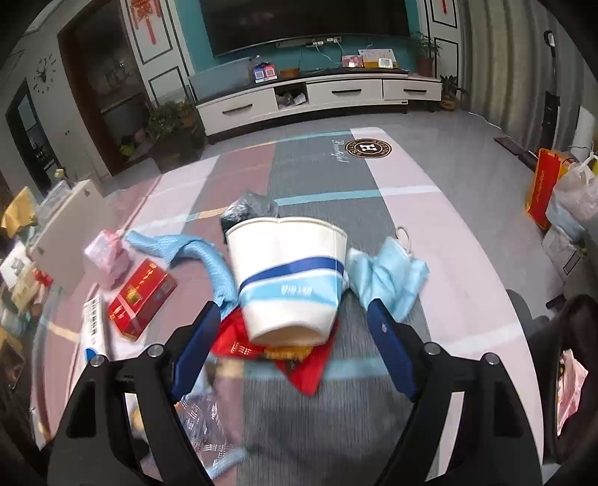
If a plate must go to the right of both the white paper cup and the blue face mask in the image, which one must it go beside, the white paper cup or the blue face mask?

the blue face mask

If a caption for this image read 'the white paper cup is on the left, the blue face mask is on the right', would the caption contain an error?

no

